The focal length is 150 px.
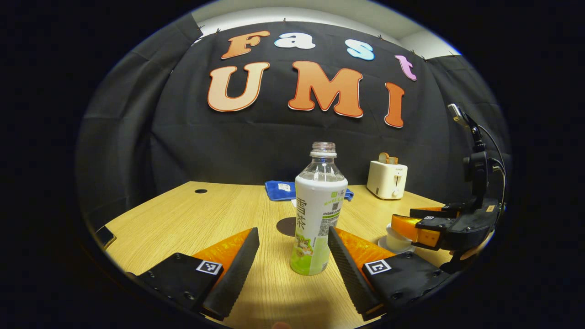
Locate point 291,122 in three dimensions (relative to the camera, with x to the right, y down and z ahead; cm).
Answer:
(0.0, -22.2, 60.5)

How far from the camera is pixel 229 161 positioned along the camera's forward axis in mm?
616

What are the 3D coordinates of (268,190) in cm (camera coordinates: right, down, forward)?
(-9.3, 10.2, 55.9)

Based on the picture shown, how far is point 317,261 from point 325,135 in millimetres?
574

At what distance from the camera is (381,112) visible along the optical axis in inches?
23.15

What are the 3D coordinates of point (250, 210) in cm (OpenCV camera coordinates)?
(-11.9, 14.0, 39.5)

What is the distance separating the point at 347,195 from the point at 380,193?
14.7cm

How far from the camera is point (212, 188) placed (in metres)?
0.56

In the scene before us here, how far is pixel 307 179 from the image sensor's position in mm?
140

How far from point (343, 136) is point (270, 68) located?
526 mm

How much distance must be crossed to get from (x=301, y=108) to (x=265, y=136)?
0.702 feet

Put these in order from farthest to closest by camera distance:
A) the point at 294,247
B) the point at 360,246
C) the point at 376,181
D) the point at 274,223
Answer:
the point at 376,181, the point at 274,223, the point at 294,247, the point at 360,246

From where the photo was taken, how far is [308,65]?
1.837ft

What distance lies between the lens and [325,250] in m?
0.15

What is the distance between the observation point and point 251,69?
555mm

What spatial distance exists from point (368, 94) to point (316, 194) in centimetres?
73.1

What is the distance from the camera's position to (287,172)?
2.113 feet

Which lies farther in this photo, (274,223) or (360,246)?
(274,223)

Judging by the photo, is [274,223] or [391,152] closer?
[274,223]

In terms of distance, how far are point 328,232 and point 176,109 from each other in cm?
90.7

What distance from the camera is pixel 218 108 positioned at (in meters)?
0.57

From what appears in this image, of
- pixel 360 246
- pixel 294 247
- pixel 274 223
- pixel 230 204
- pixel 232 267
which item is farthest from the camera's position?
pixel 230 204
